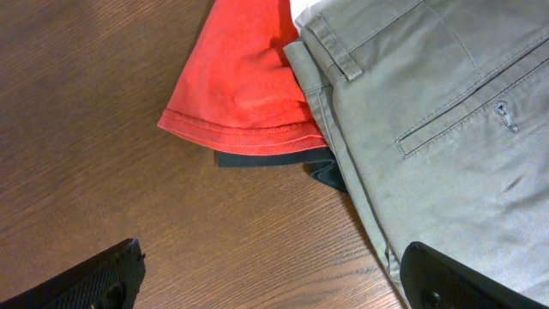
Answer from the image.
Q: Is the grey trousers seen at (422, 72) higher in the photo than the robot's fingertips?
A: Yes
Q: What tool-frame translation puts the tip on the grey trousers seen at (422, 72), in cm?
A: Right 10.0 centimeters; up 4.3 centimeters; forward 12.0 centimeters
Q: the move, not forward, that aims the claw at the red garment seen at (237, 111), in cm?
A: Left 2.8 centimeters; up 1.1 centimeters
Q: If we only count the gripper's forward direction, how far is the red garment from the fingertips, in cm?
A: 14.0 centimeters
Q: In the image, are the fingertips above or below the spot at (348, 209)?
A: Below
